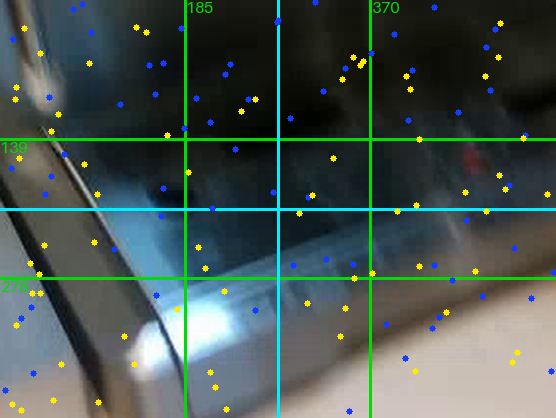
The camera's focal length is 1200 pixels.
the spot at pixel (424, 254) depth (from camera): 0.435m
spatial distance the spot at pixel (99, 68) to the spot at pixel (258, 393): 0.145m
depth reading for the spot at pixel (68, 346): 0.406m
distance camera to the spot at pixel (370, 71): 0.506m
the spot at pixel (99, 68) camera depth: 0.474m
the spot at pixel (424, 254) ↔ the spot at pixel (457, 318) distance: 0.054m
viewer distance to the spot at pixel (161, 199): 0.451m
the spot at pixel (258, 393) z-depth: 0.430m
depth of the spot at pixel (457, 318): 0.479m
